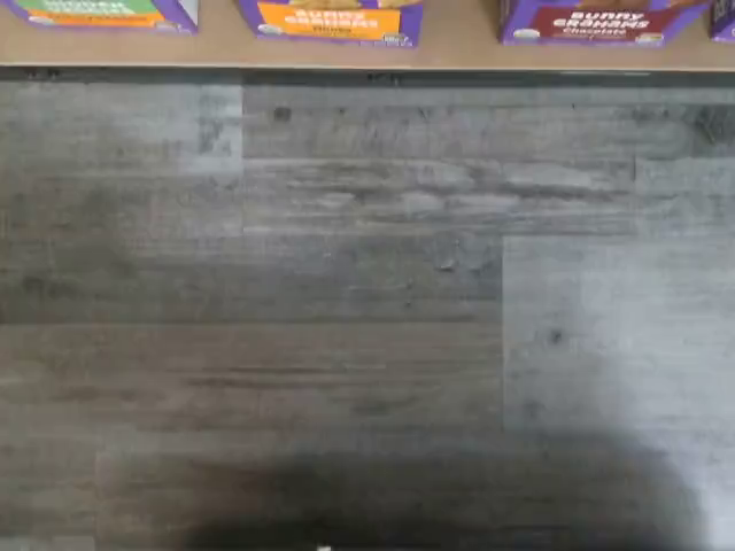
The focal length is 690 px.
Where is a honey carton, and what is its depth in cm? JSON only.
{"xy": [363, 22], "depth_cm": 53.3}
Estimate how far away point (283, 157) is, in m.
0.66
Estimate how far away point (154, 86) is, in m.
0.66
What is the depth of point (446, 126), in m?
0.66
